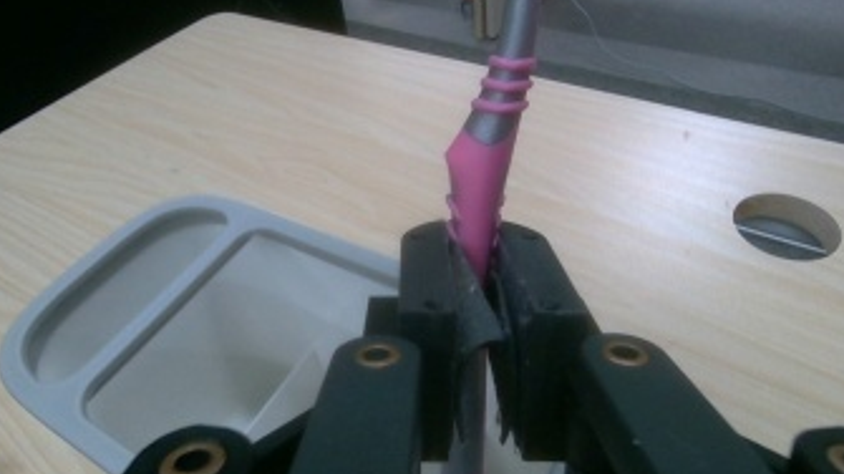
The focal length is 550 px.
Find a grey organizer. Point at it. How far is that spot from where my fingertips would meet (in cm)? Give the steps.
Where the fingertips would meet: pixel (460, 261), depth: about 11.2 cm
Grey organizer: pixel (182, 334), depth: about 15.6 cm
Ahead = object depth - fingertip depth = 15.6 - 11.2 = 4.4 cm
Right of the fingertips: about -7.6 cm
Down from the fingertips: about 2.3 cm
Distance = sqrt(ahead^2 + right^2 + down^2) = sqrt(4.4^2 + (-7.6)^2 + 2.3^2) = 9.1 cm
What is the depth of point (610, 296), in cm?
26.9
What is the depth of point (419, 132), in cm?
38.0
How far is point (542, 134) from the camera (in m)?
0.36
